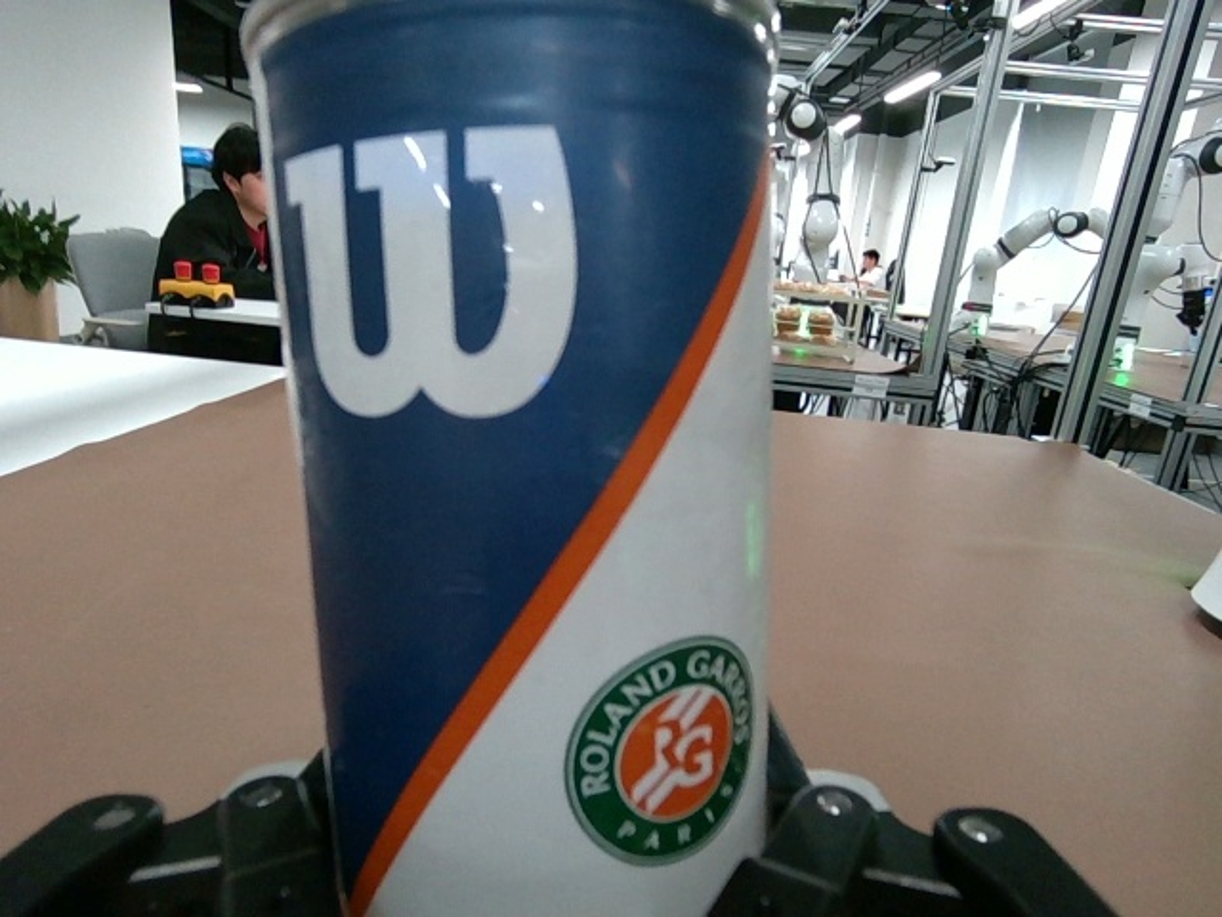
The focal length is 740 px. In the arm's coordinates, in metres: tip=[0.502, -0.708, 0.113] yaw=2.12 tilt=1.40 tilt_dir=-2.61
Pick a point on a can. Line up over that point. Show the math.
Can: at (516, 440)
Going straight down, the gripper lands: below the picture
Error right in the picture ~ -0.008 m
Error up in the picture ~ -0.062 m (measured in the arm's xy plane; from this camera angle, the point appears above the landing spot)
Picture right, in the arm's axes = (cos(yaw), sin(yaw)) = (cos(2.12), sin(2.12)) = (-0.522, 0.853)
Picture up, in the arm's axes = (-sin(yaw), cos(yaw)) = (-0.853, -0.522)
Move = error right * picture right + error up * picture up = -0.008 * (-0.522, 0.853) + (-0.062) * (-0.853, -0.522) = (0.057, 0.026) m
New position = tip + move = (0.502, -0.708) + (0.057, 0.026) = (0.559, -0.682) m
Distance to move = sqrt(0.057**2 + 0.026**2) = 0.063 m
Lined up to begin with (within 0.02 m)? 0.063 >= 0.02, so no
